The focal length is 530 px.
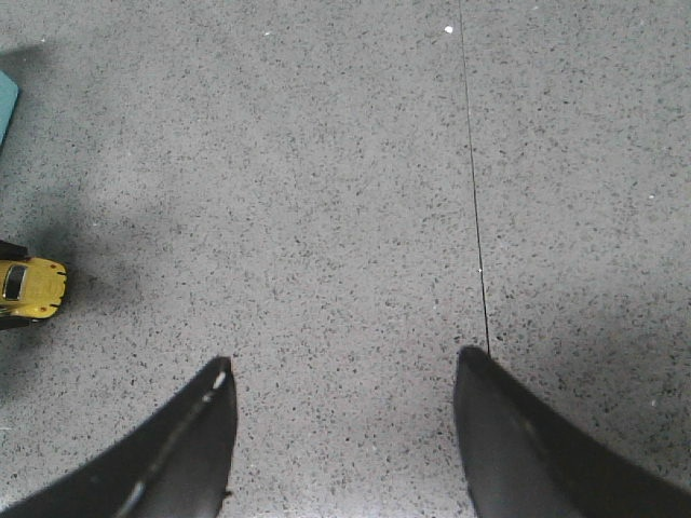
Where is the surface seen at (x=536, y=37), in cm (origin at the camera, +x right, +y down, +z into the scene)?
(13.2, -14.2, 36.4)

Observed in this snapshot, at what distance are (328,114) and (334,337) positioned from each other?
0.167 metres

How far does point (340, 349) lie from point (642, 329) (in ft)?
0.542

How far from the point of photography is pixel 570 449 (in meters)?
0.075

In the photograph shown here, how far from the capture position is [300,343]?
1.099ft

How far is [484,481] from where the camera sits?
0.316 ft

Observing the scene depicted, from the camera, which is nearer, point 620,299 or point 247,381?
point 620,299

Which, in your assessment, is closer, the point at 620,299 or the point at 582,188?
the point at 620,299

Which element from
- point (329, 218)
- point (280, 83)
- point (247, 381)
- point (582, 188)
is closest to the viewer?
point (582, 188)

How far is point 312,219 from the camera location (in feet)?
1.199

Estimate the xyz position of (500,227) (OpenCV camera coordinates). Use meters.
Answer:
(0.096, -0.012, 0.322)

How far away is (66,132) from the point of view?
47.7cm

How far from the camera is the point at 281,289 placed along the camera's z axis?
353mm

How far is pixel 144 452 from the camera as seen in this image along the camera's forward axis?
0.077 m

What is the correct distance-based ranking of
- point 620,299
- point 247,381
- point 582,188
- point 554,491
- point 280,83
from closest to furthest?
point 554,491, point 620,299, point 582,188, point 247,381, point 280,83

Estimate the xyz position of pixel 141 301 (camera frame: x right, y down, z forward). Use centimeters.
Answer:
(-14.4, 4.0, 38.5)

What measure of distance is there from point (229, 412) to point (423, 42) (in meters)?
0.350

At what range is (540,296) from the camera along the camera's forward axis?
0.986ft

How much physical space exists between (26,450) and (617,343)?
382 millimetres

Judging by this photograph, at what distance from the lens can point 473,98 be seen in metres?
0.361

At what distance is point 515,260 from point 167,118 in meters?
0.303

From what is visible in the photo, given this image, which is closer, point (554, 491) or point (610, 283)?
point (554, 491)

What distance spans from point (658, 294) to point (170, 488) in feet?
0.928
